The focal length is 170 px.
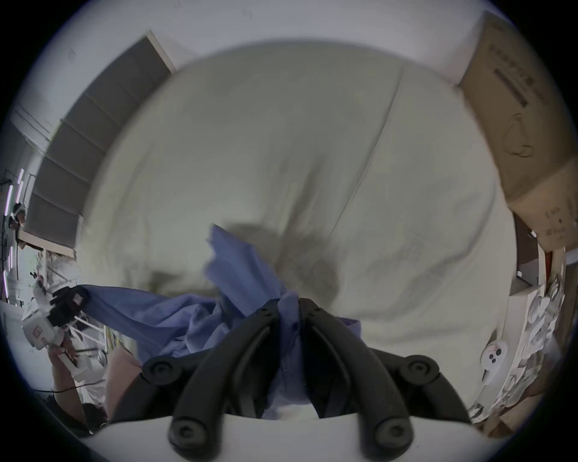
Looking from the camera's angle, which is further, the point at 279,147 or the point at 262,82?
the point at 262,82

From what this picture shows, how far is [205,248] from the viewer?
0.230m

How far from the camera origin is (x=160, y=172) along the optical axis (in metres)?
0.288

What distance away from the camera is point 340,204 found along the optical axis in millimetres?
217

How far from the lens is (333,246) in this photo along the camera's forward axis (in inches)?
8.16

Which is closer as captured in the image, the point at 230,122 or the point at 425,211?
the point at 425,211

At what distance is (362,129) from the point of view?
0.241 m

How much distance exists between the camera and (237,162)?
0.839 ft

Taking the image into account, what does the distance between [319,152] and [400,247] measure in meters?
0.180

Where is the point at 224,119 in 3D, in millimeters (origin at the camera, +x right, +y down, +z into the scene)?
(-134, -234, 292)

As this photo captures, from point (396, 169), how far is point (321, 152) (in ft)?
0.396

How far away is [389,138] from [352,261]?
0.727 ft

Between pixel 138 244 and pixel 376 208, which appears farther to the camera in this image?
pixel 138 244

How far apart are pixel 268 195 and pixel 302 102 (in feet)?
0.697

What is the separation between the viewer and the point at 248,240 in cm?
22.3

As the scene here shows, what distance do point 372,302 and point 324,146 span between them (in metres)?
0.232

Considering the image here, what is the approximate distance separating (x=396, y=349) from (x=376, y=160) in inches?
10.80

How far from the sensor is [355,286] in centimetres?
19.3

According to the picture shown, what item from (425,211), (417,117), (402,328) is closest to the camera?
(402,328)

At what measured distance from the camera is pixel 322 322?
3.06 inches

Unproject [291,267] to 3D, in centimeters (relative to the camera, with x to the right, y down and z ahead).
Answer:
(0.3, 4.5, 20.8)

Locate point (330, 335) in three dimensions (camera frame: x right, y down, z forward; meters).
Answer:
(0.019, 0.048, 0.068)

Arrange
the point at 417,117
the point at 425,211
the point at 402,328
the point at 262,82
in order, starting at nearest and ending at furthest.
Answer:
the point at 402,328, the point at 425,211, the point at 417,117, the point at 262,82
